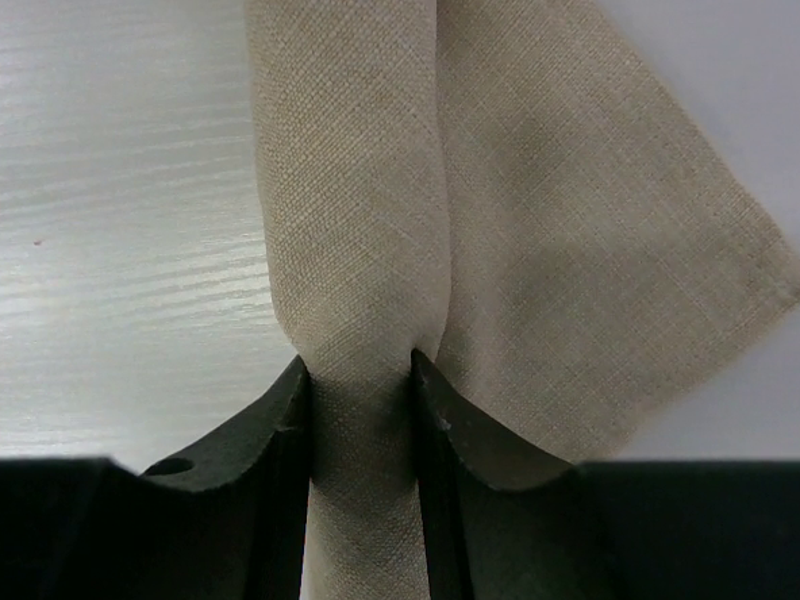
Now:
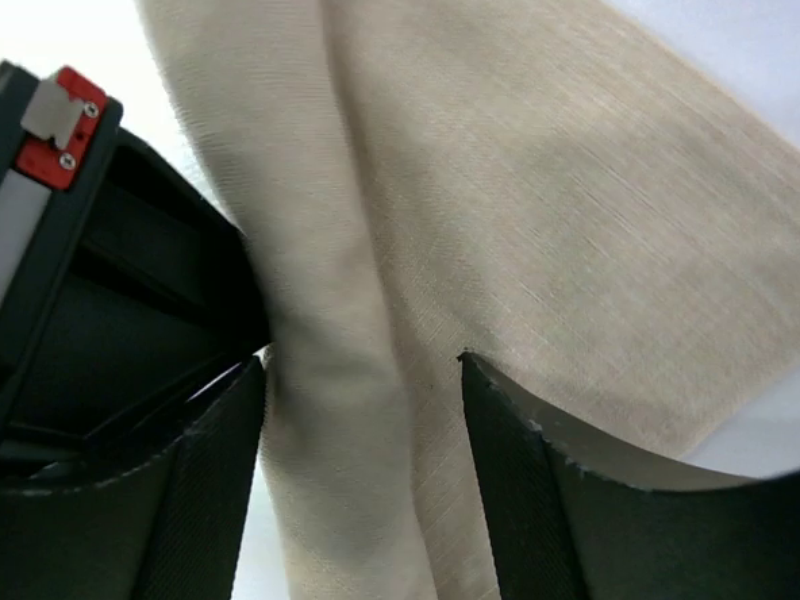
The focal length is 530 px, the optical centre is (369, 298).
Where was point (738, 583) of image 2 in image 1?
on the gripper
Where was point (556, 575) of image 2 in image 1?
on the gripper
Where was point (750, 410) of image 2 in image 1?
[688, 415]
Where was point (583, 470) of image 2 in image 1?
on the gripper
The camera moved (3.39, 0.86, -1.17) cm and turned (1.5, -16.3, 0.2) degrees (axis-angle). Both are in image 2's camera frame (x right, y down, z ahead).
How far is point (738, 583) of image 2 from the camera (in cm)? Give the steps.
Same point in image 1: it moves with the camera, so can't triangulate
Depth ≈ 4.4 cm
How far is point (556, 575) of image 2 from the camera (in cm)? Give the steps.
Same point in image 1: it moves with the camera, so can't triangulate
Depth ≈ 7.8 cm
